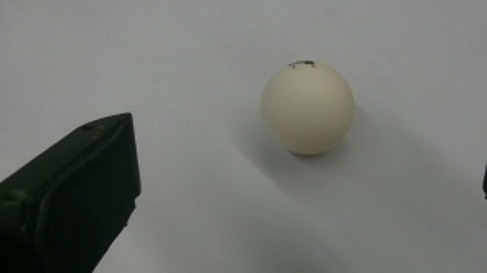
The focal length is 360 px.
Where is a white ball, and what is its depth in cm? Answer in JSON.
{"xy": [306, 97], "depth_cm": 14.0}
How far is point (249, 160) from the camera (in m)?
0.163
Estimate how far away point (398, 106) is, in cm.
18.2
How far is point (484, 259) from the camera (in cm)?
14.7
